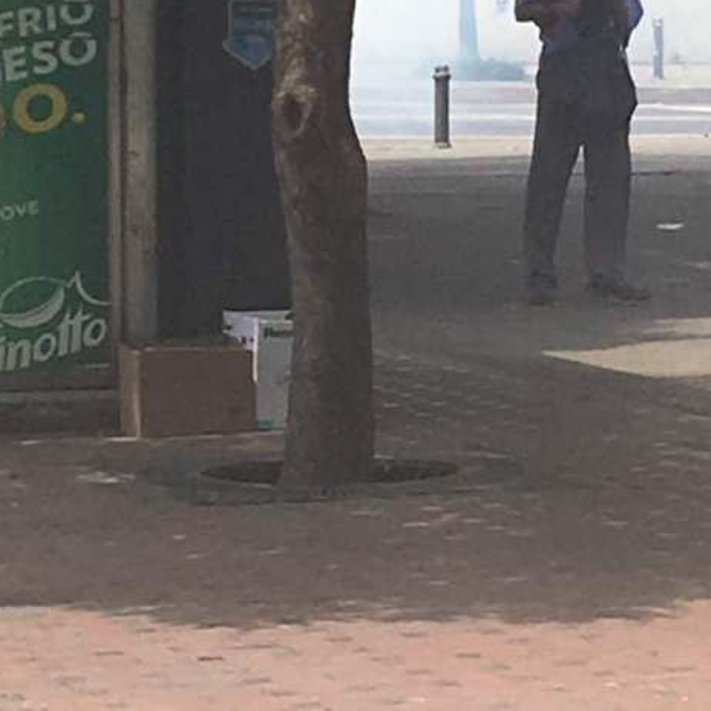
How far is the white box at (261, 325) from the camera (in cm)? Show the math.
Edges: (222, 328), (291, 327)
True size ≈ 23.5 cm
Size in the image = √((291 - 222)² + (328 - 327)²) = 69 px
Focal length ≈ 3530 px
Distance from the camera = focal length · true size / size in the image = 3530 · 23.5 / 69 = 1202.2 cm
